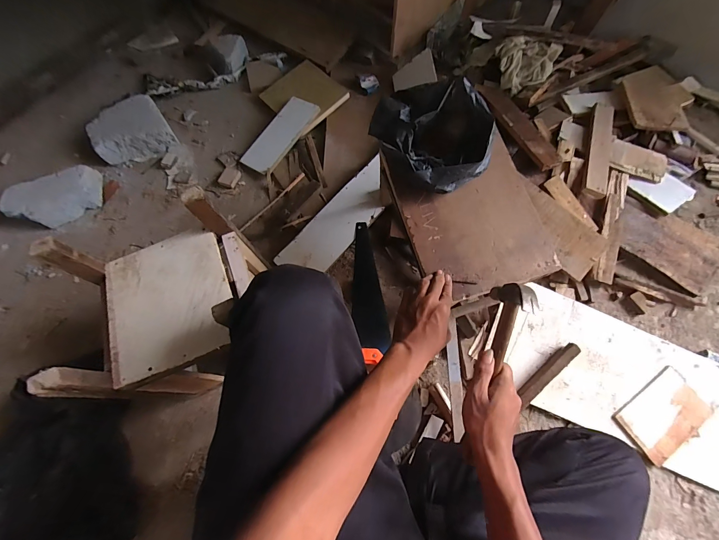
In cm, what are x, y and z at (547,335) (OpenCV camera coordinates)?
(43.4, 15.1, 74.0)

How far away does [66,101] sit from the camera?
3.457 ft

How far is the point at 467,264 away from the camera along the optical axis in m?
0.55

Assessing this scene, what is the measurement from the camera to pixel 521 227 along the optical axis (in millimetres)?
558

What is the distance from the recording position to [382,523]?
1.207ft

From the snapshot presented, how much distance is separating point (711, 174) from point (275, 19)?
1.46 m

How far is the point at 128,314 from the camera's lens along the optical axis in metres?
0.51

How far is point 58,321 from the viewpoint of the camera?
0.76 meters

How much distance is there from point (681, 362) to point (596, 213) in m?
0.39

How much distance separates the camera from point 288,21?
3.734 ft

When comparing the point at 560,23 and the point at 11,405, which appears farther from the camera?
the point at 560,23

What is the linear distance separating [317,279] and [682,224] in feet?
3.32

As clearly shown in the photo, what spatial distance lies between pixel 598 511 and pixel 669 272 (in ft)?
2.20

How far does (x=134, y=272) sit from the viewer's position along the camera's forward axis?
1.748 ft

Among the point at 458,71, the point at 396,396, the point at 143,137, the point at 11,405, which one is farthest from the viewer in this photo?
the point at 458,71

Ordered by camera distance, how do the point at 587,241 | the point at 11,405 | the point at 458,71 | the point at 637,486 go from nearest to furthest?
the point at 637,486 < the point at 11,405 < the point at 587,241 < the point at 458,71

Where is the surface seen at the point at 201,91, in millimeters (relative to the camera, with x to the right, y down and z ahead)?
(-520, -589, 1053)

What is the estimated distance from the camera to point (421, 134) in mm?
594

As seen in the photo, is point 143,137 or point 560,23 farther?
point 560,23

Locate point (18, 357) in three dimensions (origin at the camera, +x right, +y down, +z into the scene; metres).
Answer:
(-0.756, 0.194, 0.709)

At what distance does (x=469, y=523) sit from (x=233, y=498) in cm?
30.8

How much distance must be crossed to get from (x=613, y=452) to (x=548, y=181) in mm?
611

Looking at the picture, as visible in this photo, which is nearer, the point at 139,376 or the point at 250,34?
the point at 139,376
